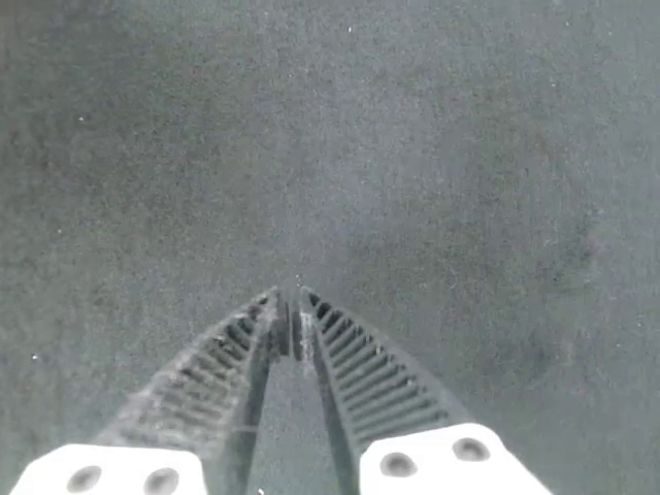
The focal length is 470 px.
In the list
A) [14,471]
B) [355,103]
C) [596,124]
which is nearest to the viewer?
[14,471]

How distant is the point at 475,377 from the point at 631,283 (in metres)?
0.088

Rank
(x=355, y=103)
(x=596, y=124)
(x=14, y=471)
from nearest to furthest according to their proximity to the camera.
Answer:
(x=14, y=471), (x=355, y=103), (x=596, y=124)

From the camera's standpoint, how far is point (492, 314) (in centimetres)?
19.9

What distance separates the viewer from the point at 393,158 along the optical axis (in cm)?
19.8

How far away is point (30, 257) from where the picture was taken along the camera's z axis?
0.167 m

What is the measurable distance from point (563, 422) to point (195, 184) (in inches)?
7.16

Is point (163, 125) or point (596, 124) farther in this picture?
point (596, 124)

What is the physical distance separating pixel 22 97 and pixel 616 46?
262 mm

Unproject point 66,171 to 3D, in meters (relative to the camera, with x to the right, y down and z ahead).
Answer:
(-0.094, -0.026, 0.172)

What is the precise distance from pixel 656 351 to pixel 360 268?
5.63 inches

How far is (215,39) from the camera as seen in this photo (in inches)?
7.46

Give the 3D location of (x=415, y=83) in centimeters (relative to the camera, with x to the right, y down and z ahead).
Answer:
(4.0, -6.9, 20.4)

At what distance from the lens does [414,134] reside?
20.2 centimetres

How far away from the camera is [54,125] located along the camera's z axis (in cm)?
17.3

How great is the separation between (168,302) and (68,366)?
3.9 cm

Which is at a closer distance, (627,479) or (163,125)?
(163,125)

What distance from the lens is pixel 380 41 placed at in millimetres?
204

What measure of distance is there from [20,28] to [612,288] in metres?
0.266

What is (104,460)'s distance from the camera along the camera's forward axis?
0.240ft

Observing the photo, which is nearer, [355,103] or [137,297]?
[137,297]

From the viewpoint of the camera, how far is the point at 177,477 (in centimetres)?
7.2

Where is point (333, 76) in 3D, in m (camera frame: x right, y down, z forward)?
(0.004, -0.069, 0.197)
